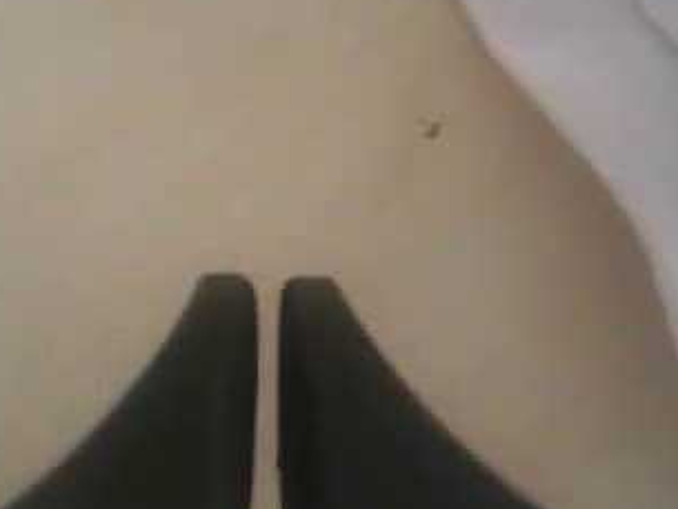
the point at 178,250 depth (from camera) - 212 millimetres
distance between the point at 232,85 and the point at 474,378 - 76 millimetres
viewer distance to the point at 481,192 - 226 millimetres
distance camera to the point at 474,378 - 225 millimetres
